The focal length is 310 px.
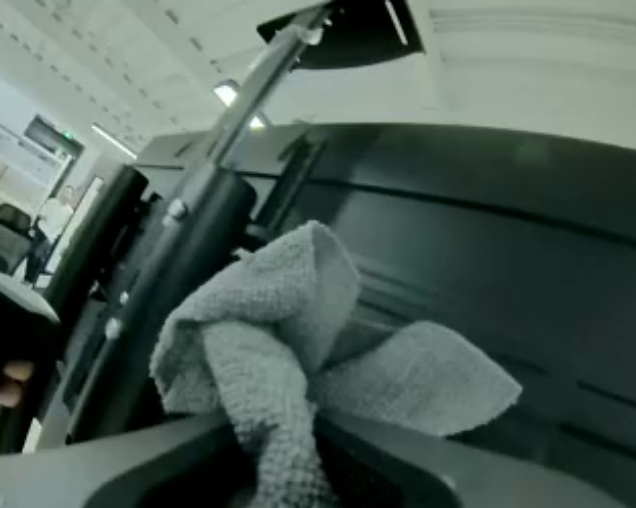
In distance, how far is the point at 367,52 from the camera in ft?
1.34

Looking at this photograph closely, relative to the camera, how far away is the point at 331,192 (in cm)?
33.0

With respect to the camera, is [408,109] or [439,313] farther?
[408,109]

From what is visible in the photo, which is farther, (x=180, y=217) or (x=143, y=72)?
(x=143, y=72)

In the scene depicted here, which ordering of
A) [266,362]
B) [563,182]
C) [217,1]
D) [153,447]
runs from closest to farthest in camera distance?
1. [153,447]
2. [266,362]
3. [563,182]
4. [217,1]

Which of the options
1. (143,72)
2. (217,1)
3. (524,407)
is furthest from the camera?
(143,72)

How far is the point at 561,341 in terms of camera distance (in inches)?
6.64

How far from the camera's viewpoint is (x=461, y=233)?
0.24 m

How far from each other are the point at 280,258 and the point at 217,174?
0.368 ft

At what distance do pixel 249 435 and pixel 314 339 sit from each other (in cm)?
4.1

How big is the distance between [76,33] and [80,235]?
3723 millimetres

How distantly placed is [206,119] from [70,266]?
331.0 cm

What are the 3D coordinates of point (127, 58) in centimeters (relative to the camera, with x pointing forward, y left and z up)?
(243.1, 187.0, 199.2)

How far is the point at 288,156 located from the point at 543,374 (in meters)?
0.36

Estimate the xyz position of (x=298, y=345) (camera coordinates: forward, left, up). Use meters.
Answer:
(0.109, 0.007, -0.033)

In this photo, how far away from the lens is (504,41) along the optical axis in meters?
1.16

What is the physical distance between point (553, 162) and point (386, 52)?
28.1 centimetres

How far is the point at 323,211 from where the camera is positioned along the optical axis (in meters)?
0.32

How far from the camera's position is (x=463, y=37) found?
1.24 meters

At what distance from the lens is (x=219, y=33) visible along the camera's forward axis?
72.06 inches

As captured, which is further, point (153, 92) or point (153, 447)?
point (153, 92)

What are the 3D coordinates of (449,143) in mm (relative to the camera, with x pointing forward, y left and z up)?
(305, -139, 115)

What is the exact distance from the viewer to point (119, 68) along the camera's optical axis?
104.53 inches
